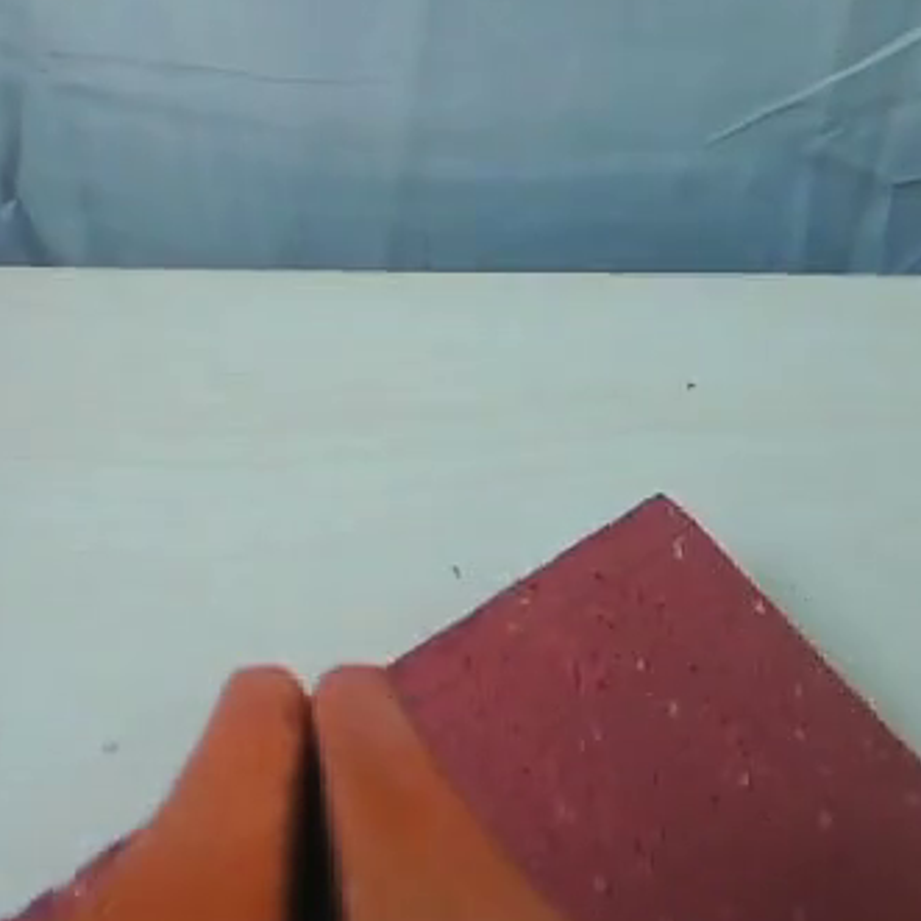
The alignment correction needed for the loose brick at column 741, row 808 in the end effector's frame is 0.073 m right and 0.071 m down.
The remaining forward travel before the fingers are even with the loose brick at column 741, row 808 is 0.092 m.
